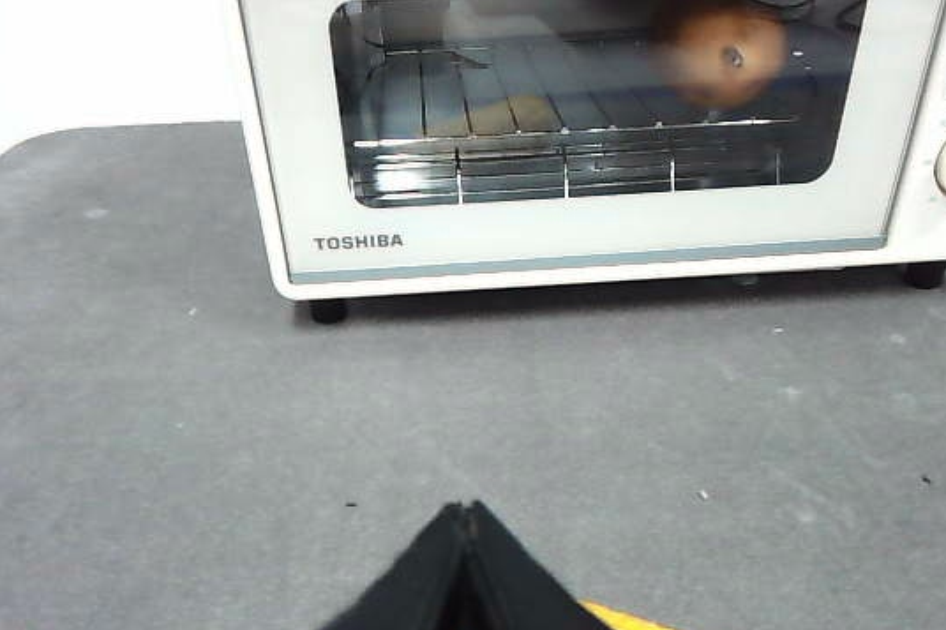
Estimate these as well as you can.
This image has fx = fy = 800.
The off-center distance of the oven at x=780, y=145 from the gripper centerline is 143 millimetres right.
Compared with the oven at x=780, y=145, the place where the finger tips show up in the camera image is lower.
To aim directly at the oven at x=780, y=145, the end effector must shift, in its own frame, up.
